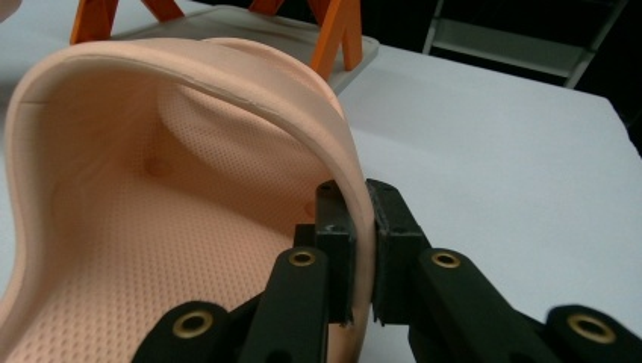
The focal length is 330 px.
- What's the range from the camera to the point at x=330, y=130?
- About 84 millimetres.
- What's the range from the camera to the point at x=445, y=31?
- About 1786 millimetres.
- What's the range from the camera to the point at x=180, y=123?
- About 152 millimetres.
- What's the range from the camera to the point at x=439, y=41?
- About 1830 millimetres.
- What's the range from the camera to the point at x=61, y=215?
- About 91 millimetres.
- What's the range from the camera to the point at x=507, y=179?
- About 234 millimetres.
